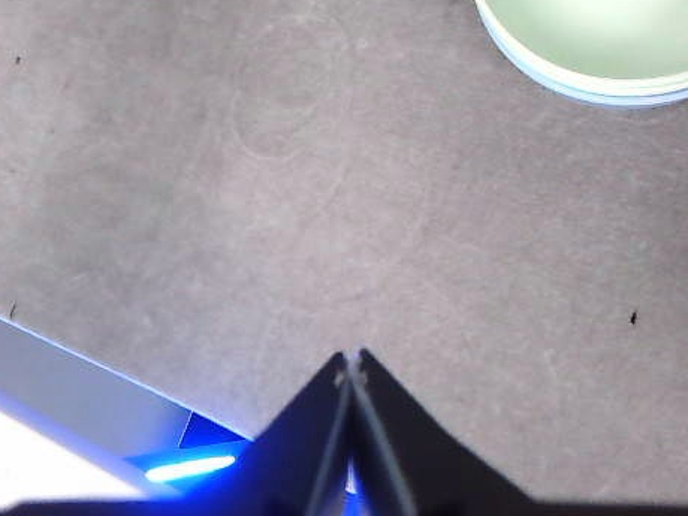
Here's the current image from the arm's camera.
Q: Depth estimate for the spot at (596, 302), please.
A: approximately 31.9 centimeters
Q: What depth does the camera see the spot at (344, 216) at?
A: approximately 36.0 centimeters
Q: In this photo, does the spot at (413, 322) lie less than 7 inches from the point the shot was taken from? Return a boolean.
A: false
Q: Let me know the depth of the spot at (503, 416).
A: approximately 32.8 centimeters
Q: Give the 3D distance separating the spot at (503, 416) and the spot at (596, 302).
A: approximately 7.0 centimeters
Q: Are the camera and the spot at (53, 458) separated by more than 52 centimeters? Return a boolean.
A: false
